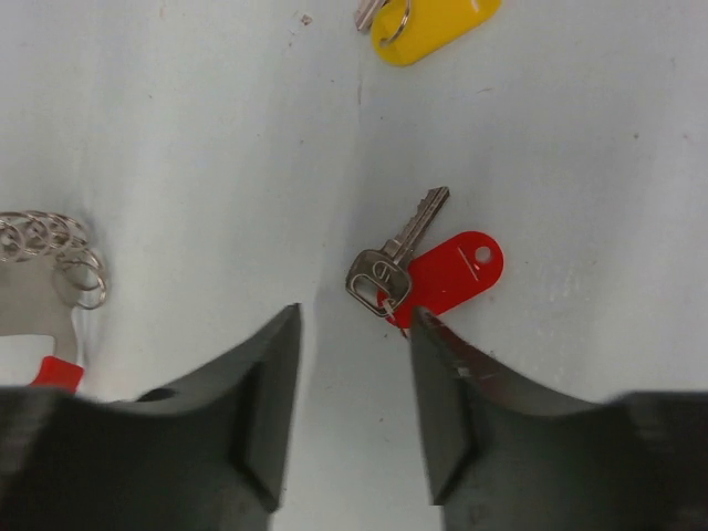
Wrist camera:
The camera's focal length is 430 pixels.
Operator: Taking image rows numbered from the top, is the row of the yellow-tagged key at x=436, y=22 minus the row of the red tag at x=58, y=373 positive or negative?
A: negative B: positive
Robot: A
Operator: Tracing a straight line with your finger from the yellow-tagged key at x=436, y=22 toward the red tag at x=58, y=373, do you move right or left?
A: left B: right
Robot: A
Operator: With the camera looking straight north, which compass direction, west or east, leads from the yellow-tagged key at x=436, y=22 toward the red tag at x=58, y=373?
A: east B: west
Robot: B
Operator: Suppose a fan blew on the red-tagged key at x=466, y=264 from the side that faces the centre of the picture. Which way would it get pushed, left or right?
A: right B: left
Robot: A
